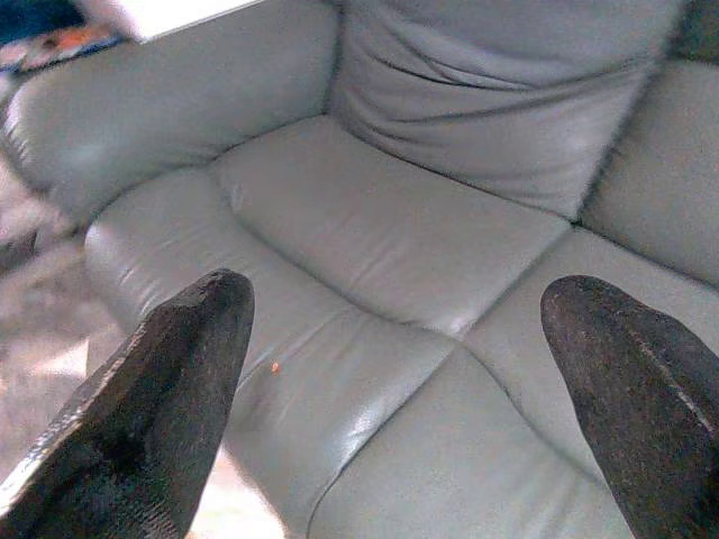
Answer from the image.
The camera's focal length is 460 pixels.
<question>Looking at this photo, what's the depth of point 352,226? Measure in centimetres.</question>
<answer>~69.0 centimetres</answer>
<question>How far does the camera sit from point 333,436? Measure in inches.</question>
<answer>~18.6 inches</answer>
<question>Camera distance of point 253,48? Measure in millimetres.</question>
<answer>~841 millimetres</answer>
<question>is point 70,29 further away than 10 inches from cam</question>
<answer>Yes</answer>
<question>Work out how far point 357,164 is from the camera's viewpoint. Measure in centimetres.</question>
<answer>~80.7 centimetres</answer>
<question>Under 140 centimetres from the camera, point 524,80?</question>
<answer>Yes</answer>
